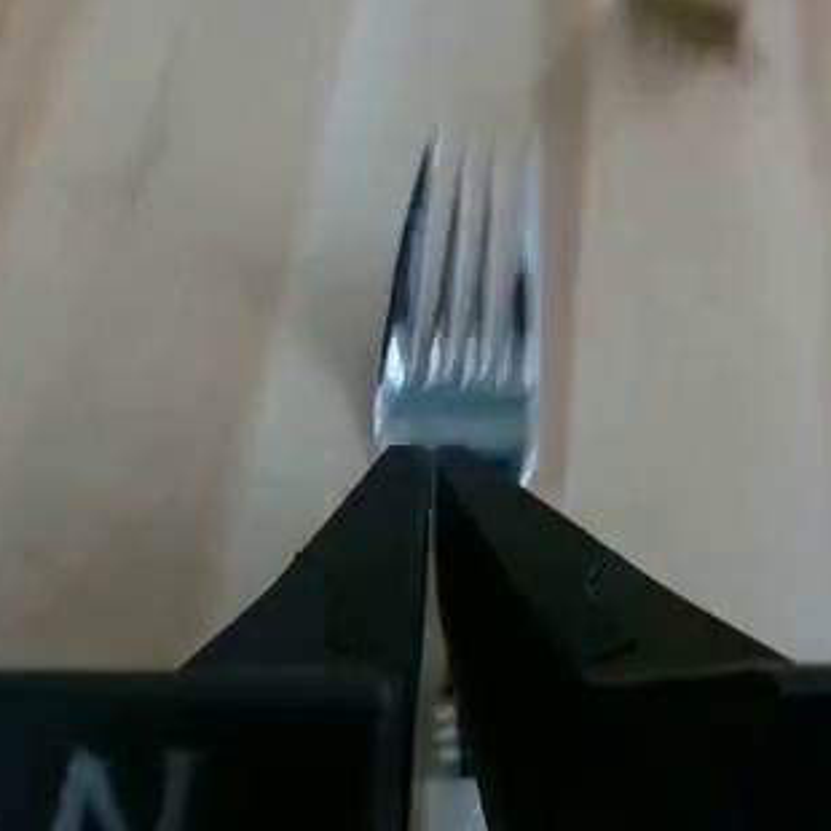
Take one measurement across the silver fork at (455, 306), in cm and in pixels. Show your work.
Physical span ~ 2.2 cm
Edge pixels: (389, 303), (536, 311)
Span in the image = sqrt((536 - 389)**2 + (311 - 303)**2) = 147 px
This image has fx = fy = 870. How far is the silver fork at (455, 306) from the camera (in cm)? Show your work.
Distance from the camera = focal length * physical span / span in the image = 870 * 2.2 / 147 = 13.0 cm
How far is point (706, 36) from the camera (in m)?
0.170
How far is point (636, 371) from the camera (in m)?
0.136
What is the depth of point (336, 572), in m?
0.072
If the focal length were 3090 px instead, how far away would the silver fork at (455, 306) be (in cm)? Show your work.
Distance from the camera = focal length * physical span / span in the image = 3090 * 2.2 / 147 = 46.2 cm
